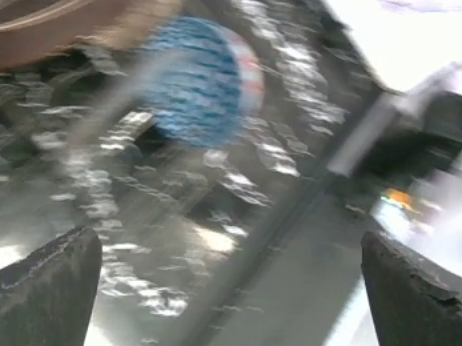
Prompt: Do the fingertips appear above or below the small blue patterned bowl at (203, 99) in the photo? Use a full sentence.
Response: The fingertips appear below the small blue patterned bowl at (203, 99) in the photo.

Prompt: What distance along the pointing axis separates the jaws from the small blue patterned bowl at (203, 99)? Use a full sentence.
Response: The forward distance from the fingertips along the tool axis to the small blue patterned bowl is 10.6 in.

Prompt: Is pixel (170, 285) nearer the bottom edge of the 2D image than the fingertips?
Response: Yes.

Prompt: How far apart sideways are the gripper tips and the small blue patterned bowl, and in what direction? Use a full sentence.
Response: Centering the tool tip on the small blue patterned bowl calls for a sideways translation of 1.3 in left.

